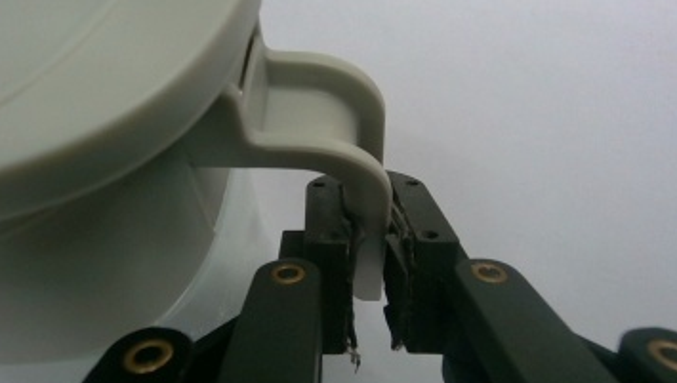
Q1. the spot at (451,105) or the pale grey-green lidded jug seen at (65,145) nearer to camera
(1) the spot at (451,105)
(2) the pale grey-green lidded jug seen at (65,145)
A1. (2) the pale grey-green lidded jug seen at (65,145)

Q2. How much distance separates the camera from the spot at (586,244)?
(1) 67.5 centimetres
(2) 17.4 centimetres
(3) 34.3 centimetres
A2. (2) 17.4 centimetres

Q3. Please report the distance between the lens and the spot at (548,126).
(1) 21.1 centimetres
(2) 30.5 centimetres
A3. (1) 21.1 centimetres

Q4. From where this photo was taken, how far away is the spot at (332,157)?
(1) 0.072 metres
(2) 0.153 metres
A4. (1) 0.072 metres

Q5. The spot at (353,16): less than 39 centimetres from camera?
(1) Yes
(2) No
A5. (1) Yes

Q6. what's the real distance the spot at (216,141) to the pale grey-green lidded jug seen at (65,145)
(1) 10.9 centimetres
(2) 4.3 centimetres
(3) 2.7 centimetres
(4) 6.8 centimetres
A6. (3) 2.7 centimetres

